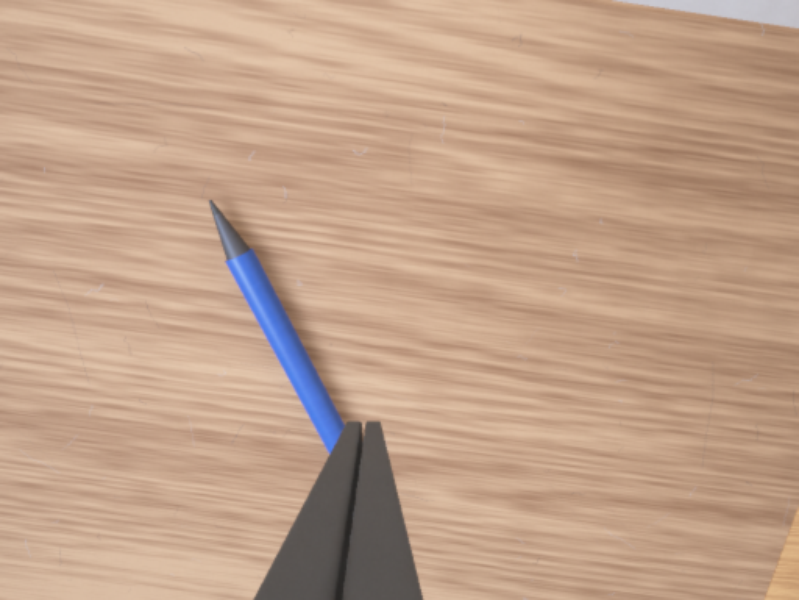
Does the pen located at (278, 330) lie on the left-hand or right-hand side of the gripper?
left
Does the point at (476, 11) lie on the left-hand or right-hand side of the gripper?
right
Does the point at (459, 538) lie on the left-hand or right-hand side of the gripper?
right
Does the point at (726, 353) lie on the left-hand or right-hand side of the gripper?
right
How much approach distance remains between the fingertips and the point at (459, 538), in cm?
7.6 cm
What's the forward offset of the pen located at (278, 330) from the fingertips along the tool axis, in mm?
63 mm
